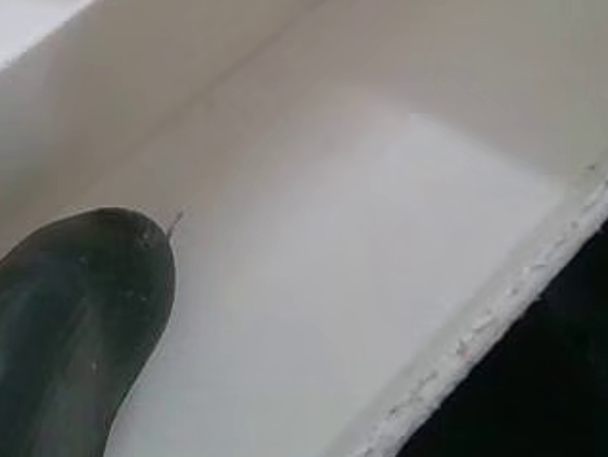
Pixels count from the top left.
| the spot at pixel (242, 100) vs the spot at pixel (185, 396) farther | spot at pixel (242, 100) |
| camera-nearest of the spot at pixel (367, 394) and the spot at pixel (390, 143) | spot at pixel (367, 394) |
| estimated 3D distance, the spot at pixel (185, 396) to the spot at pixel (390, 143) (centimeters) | 5.0 |
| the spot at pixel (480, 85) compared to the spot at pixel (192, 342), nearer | spot at pixel (192, 342) |
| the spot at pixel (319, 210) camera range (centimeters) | 11.8 |
